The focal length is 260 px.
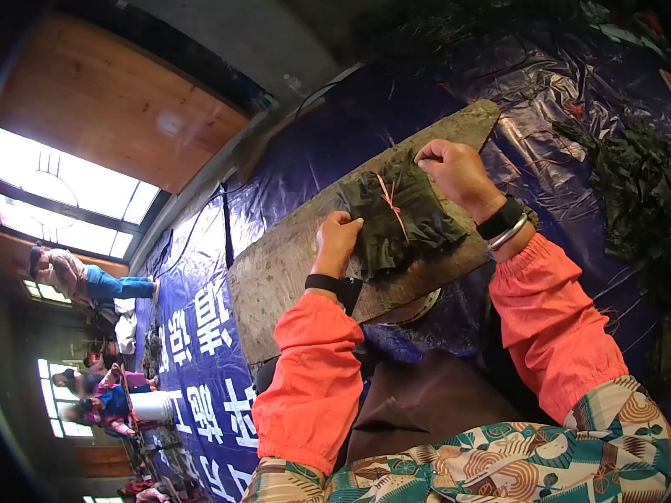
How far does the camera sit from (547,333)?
8.13 inches

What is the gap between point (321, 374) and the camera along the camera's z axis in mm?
292

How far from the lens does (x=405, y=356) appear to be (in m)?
0.75

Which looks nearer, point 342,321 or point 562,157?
point 342,321

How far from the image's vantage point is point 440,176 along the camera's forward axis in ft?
0.95

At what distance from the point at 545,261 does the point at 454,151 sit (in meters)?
0.17

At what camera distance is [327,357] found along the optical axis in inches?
11.74

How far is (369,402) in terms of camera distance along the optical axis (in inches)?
15.98

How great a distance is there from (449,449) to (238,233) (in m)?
1.43

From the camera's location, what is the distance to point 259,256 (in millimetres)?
634

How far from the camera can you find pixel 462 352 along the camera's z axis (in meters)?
0.66

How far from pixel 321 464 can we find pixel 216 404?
58.99 inches

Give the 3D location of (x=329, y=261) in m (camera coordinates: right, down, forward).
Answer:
(-0.009, 0.014, 0.378)

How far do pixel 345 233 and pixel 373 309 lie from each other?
0.476 feet

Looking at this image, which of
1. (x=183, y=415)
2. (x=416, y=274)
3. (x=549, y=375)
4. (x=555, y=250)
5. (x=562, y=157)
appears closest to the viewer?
(x=549, y=375)

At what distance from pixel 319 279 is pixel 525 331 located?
288 mm

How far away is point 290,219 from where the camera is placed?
60.4cm

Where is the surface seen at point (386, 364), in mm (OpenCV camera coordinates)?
(109, 249, 522)

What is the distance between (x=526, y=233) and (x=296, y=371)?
12.42 inches

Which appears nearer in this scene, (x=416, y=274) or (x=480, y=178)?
(x=480, y=178)

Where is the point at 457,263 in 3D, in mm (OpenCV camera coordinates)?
(195, 20, 382)

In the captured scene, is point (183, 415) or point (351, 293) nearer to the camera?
point (351, 293)

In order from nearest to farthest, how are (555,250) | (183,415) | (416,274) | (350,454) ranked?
(555,250)
(350,454)
(416,274)
(183,415)
